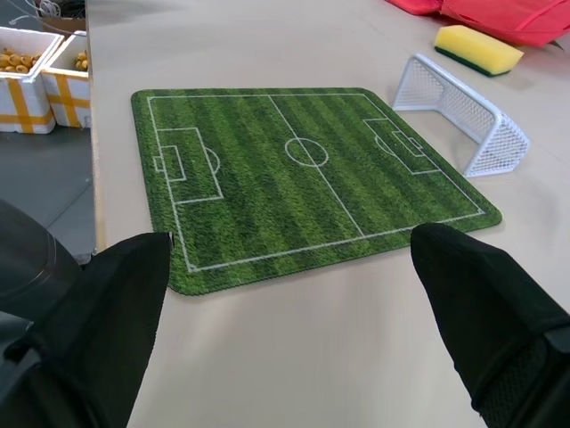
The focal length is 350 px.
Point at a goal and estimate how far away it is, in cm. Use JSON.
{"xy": [460, 111], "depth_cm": 32.7}
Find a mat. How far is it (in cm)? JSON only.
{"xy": [294, 169], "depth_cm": 23.8}
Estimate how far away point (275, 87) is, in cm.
32.2
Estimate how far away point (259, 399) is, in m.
0.133
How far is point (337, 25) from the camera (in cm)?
50.0
